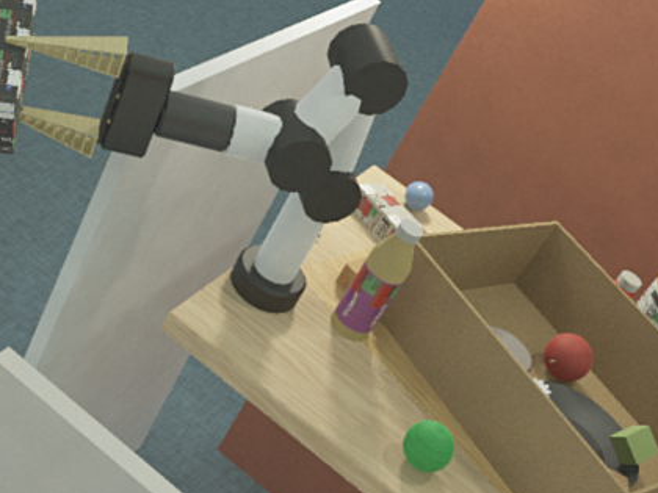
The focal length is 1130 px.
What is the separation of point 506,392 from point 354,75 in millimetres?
411

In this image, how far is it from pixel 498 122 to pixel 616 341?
16.53 inches

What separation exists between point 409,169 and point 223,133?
0.781 m

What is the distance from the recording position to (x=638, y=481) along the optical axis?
56.16 inches

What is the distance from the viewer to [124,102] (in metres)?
1.103

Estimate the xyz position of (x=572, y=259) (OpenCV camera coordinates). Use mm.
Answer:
(336, 17, 1577)

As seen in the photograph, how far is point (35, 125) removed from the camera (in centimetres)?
112.8

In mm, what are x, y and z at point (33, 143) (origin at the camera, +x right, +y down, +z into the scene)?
(-743, -260, 2799)

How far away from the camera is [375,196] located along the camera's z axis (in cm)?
159.5

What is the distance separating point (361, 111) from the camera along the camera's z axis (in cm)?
118.6

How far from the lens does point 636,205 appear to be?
172.9 cm

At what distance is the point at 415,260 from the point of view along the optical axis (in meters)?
1.389

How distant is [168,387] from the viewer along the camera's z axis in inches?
82.38

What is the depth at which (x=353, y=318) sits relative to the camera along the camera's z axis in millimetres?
1367

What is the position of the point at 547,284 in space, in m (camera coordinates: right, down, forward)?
(0.308, 0.053, 1.611)
